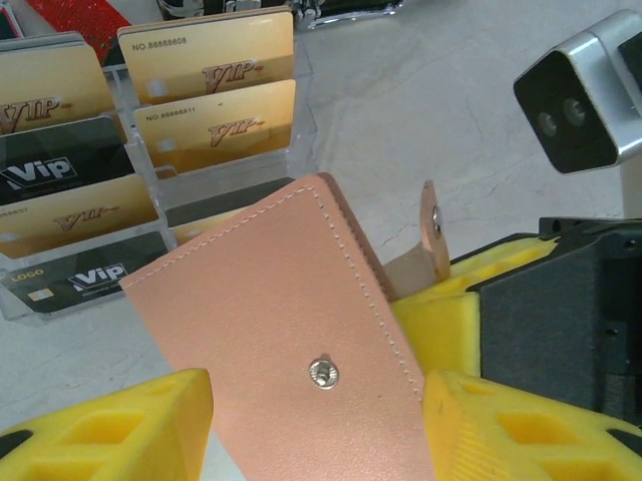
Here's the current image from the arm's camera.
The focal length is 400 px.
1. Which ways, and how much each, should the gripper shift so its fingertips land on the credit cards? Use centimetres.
Relative to the gripper's fingertips, the credit cards are positioned 5.3cm to the left, 6.0cm up and 15.8cm forward.
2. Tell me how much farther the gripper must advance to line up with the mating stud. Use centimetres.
The forward distance from the fingertips along the tool axis to the mating stud is 1.6cm.
